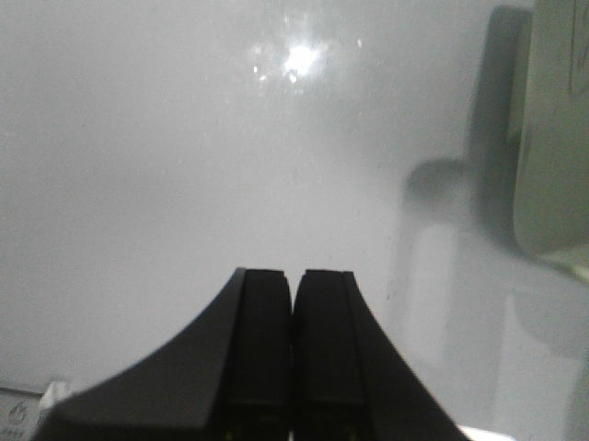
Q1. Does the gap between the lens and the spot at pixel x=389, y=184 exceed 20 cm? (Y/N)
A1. Y

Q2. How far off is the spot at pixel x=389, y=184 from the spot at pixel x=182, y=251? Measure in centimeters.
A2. My estimate is 15.6 cm.

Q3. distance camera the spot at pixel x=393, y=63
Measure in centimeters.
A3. I'd say 35.0 cm.

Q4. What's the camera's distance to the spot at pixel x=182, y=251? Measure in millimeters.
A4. About 318 mm from the camera.

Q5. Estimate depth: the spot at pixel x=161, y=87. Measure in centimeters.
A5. Close to 33.9 cm.

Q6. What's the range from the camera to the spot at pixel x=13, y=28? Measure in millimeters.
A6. Looks like 341 mm.

